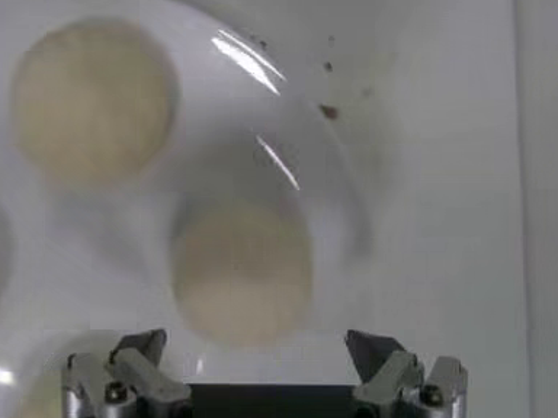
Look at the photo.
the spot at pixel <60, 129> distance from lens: 24 cm
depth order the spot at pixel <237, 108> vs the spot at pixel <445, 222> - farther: the spot at pixel <445, 222>
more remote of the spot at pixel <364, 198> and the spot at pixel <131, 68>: the spot at pixel <364, 198>
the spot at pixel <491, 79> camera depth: 33 cm
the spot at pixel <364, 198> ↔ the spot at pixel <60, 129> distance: 18 cm
